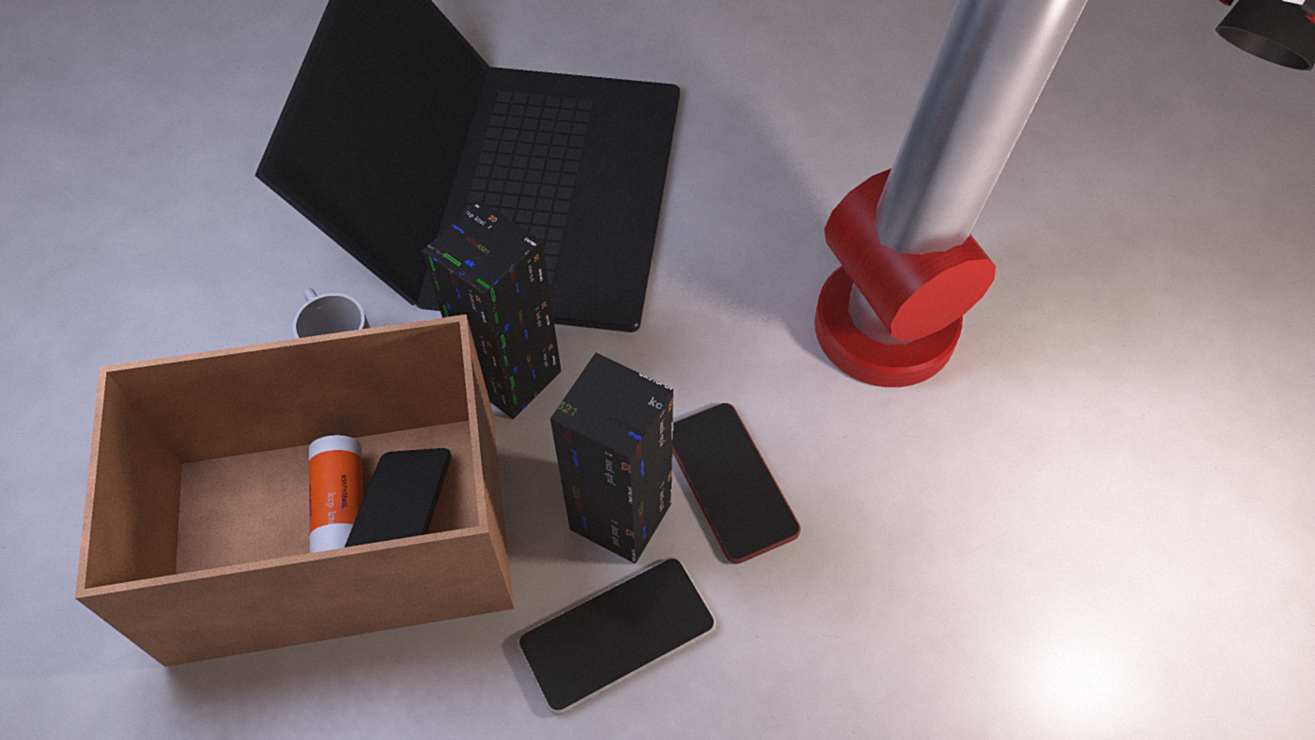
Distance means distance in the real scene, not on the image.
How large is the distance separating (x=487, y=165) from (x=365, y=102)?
0.523 feet

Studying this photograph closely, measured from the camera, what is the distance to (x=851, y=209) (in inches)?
39.44

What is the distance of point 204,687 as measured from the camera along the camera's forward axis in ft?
3.082

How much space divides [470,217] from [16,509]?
0.514 metres

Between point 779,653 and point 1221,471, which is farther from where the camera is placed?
point 1221,471

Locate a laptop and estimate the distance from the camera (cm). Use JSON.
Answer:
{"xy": [463, 137], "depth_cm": 124.3}

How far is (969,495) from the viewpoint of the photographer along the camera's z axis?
1.030 metres

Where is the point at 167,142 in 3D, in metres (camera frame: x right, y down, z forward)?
(-0.558, -0.259, 1.262)

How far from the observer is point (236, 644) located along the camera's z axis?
0.934 metres

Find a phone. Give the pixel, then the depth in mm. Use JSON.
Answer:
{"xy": [733, 484], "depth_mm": 1028}

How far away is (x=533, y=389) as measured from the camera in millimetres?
1072

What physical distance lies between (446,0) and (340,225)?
1.520 ft

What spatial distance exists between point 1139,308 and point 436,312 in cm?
72.3

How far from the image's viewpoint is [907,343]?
107.6 centimetres

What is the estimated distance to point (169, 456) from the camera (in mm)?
1017

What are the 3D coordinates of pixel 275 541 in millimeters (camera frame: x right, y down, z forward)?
(-346, 155, 1005)

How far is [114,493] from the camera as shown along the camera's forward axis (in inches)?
34.78

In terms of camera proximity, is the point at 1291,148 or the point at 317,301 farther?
the point at 1291,148

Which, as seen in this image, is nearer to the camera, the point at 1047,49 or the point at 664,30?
the point at 1047,49
